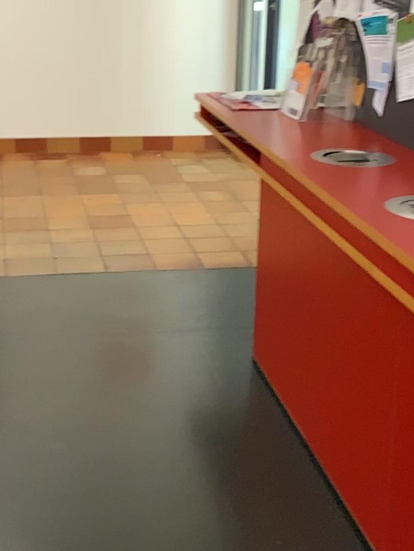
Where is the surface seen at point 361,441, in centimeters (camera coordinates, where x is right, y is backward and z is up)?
(41, -265, -44)

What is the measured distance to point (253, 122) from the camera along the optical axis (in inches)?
150

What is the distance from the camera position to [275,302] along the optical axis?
3312mm

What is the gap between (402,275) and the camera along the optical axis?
2298 millimetres

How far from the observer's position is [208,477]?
302cm

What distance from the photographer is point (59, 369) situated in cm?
368

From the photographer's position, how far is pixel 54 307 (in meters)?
4.27

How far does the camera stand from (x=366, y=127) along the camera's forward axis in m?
3.61

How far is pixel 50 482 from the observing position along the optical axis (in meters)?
2.96

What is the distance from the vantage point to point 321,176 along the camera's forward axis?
296cm
